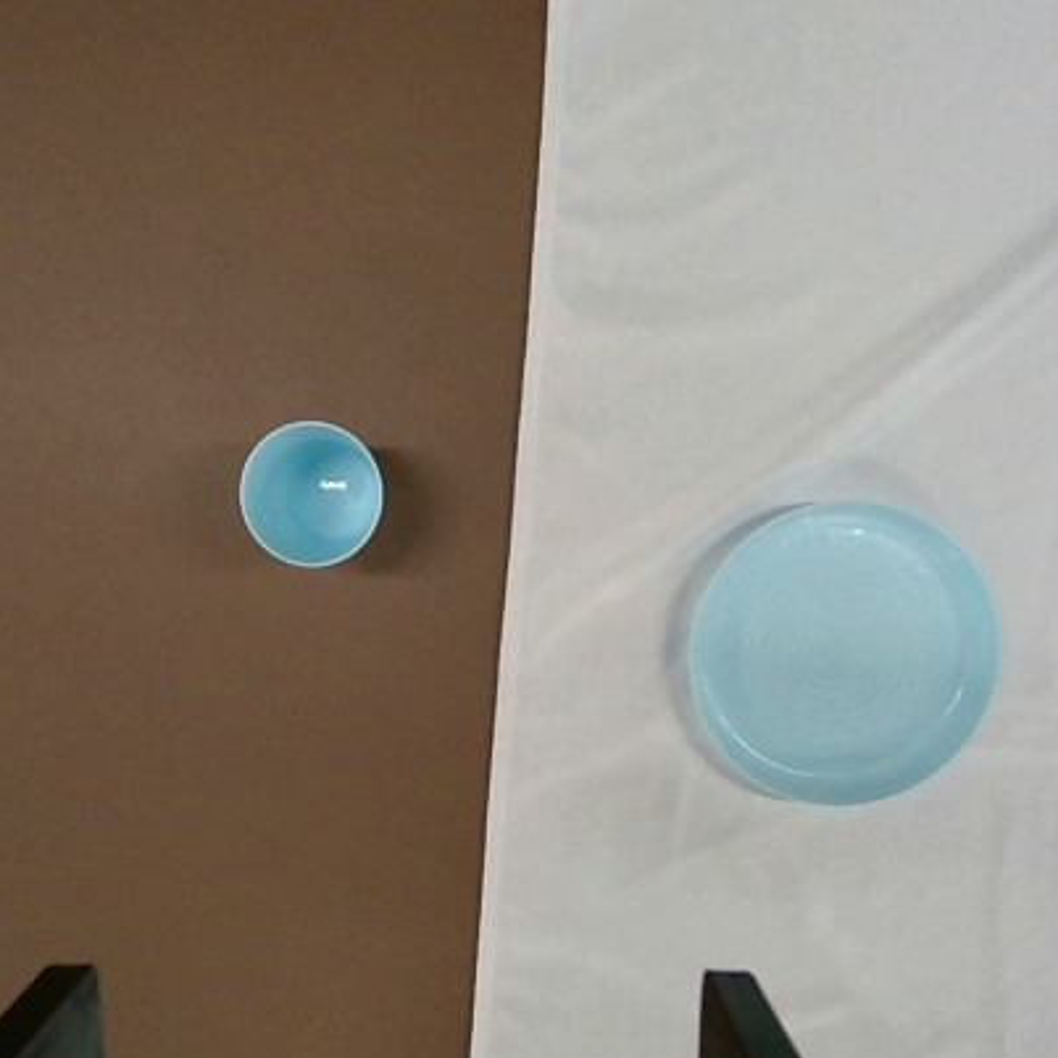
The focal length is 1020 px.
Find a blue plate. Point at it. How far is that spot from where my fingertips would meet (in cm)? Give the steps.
Where the fingertips would meet: at (399, 1028), depth ≈ 16.4 cm
Blue plate: at (843, 651), depth ≈ 61.6 cm
Forward = object depth - fingertip depth = 61.6 - 16.4 = 45.2 cm
Right of the fingertips ≈ 24.0 cm
Down from the fingertips ≈ -5.7 cm
Straight-line distance = √(forward² + right² + down²) = √(45.2² + 24.0² + (-5.7)²) = 51.5 cm
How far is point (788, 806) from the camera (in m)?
0.634
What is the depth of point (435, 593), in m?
0.627
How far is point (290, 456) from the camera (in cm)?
60.1
